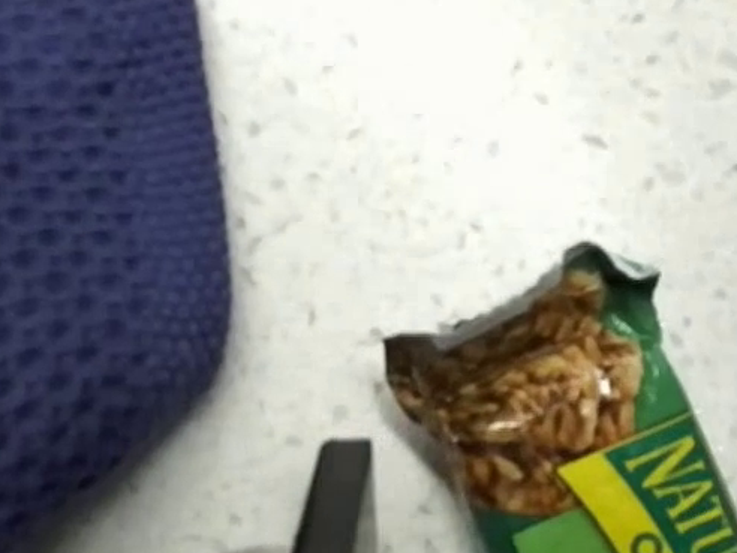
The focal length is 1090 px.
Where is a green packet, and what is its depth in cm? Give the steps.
Location: (544, 393)
Edges: (486, 551), (717, 468)
Span in the image = √((717 − 486)² + (551 − 468)²) = 245 px
Real span ≈ 4.0 cm
Distance = focal length × real span / span in the image = 1090 × 4.0 / 245 = 17.8 cm
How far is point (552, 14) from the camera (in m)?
0.206
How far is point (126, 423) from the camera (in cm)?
17.3
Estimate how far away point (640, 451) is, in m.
0.177
